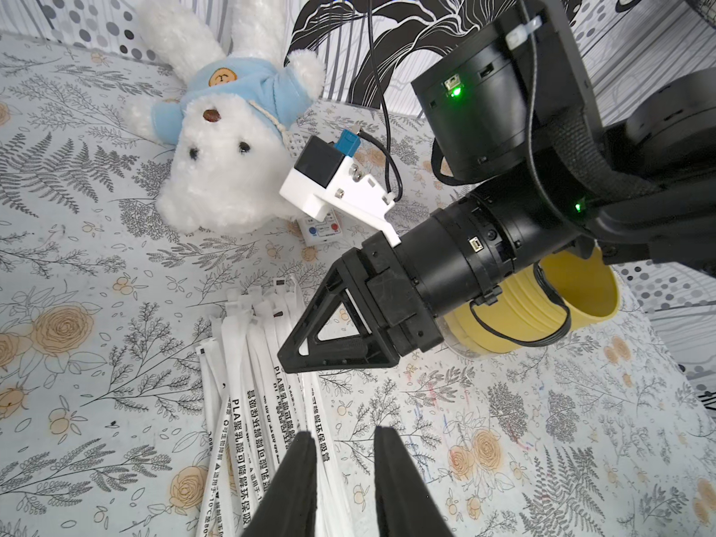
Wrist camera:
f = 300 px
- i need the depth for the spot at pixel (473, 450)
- 33.7 cm
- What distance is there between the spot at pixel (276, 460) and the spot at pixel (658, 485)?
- 51.6 cm
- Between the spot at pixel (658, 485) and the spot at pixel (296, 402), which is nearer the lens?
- the spot at pixel (296, 402)
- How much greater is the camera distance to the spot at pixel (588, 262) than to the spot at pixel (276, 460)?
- 8.9 cm
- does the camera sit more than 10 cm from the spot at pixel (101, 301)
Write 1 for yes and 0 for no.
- 1
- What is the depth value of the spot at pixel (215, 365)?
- 26.1 cm
